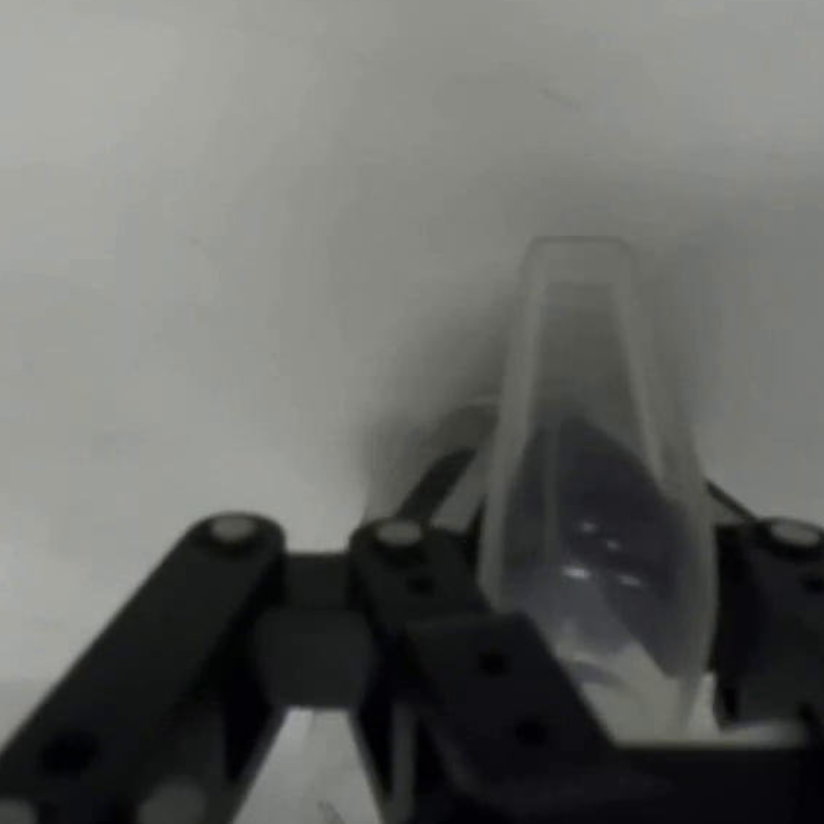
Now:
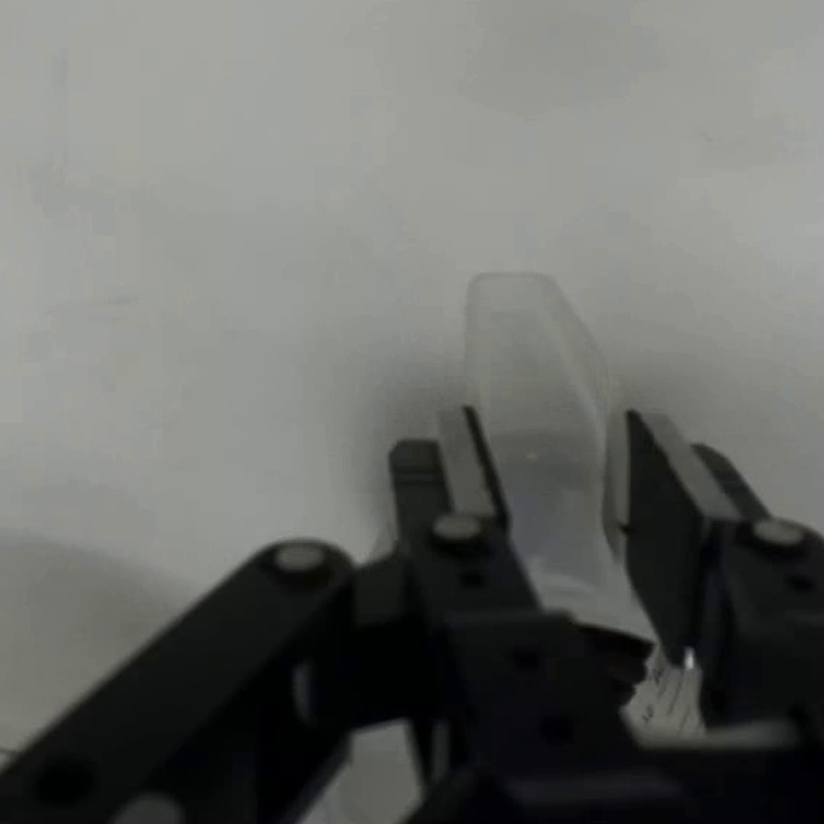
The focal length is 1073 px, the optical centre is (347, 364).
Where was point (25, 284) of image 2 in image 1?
out of view
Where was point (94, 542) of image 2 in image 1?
[36, 674]
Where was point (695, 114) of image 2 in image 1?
[541, 85]
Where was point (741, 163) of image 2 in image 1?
[610, 126]
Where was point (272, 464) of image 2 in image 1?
hidden
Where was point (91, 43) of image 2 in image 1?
out of view
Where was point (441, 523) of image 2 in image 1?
on the gripper
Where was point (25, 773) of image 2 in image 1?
on the gripper
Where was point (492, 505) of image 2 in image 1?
on the gripper
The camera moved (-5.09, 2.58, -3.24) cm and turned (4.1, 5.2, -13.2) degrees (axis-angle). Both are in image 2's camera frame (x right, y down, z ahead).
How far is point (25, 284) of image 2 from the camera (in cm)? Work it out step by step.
Match in image 1: out of view, so can't triangulate
Depth ≈ 26.1 cm
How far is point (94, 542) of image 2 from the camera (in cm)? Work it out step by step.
Match in image 1: (36, 674)
Lens distortion: small
Without the rotation = (36, 674) rotated by (-4.1, -5.2, 13.2) degrees = (-156, 675)
Disparity in x = -156 - 94 = -250 px
Pixels from centre = -156 - 347 = -503 px
Depth = (focal length * move right - pixels from centre * move ahead) / disparity = (1073 * (-5.09) - (-503) * (-3.24)) / (-250) = (-5461.57 - 1629.72) / (-250) = -7091.29 / (-250) = 28.4 cm
